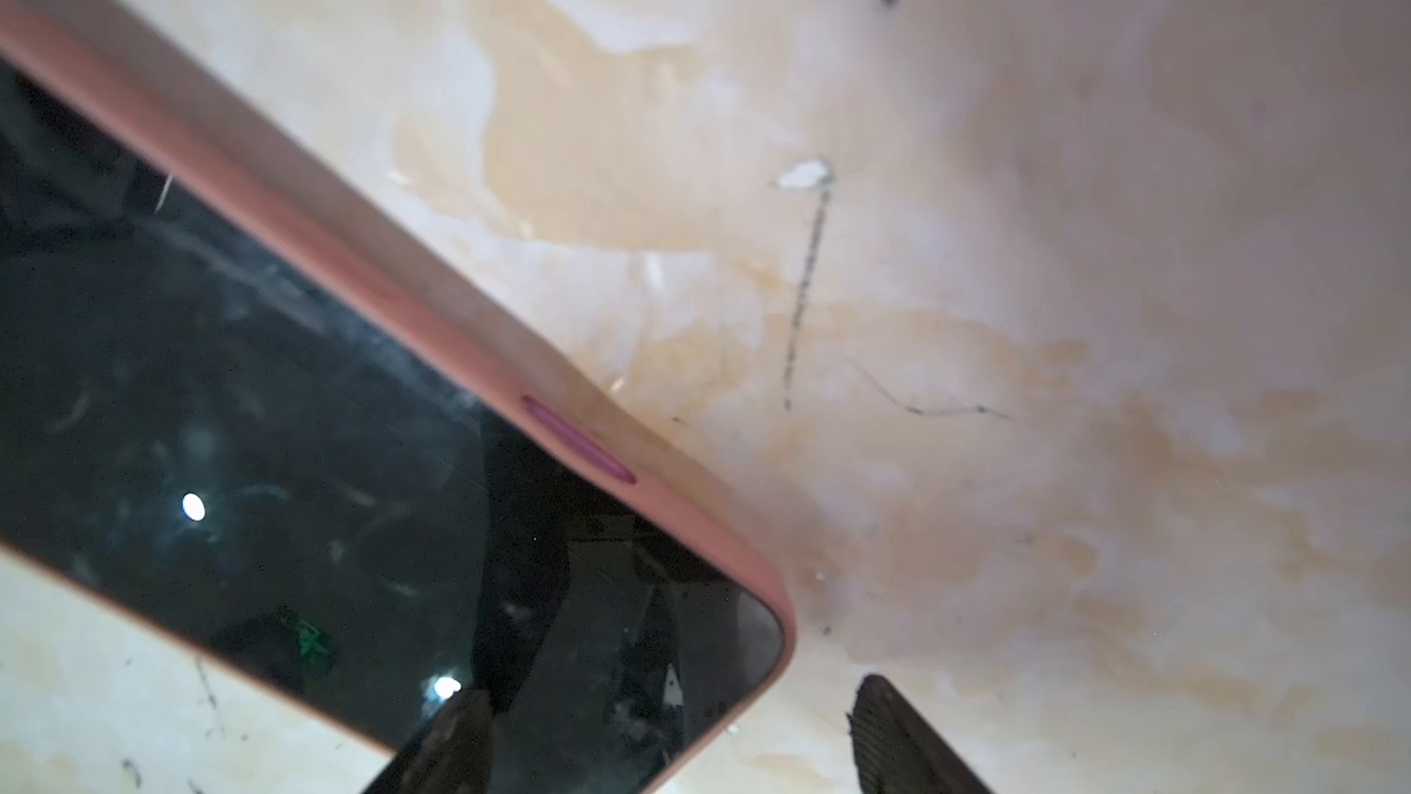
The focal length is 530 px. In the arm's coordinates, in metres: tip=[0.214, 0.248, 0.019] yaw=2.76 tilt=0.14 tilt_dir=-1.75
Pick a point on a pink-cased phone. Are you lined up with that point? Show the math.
Pink-cased phone: pixel (41, 16)
Where the gripper would land: (661, 698)
Offset right in the picture ≈ -0.082 m
Offset up in the picture ≈ 0.102 m
Picture right, in the arm's axes = (cos(yaw), sin(yaw)) = (cos(2.76), sin(2.76)) = (-0.928, 0.372)
Picture up, in the arm's axes = (-sin(yaw), cos(yaw)) = (-0.372, -0.928)
Move = offset right × picture right + offset up × picture up = -0.082 × (-0.928, 0.372) + 0.102 × (-0.372, -0.928) = (0.038, -0.125) m
New position = tip + move = (0.214, 0.248) + (0.038, -0.125) = (0.252, 0.123) m
Distance to move = √(0.038² + (-0.125)²) = 0.131 m
Lined up (within 0.02 m)? 0.131 ≥ 0.02, so no
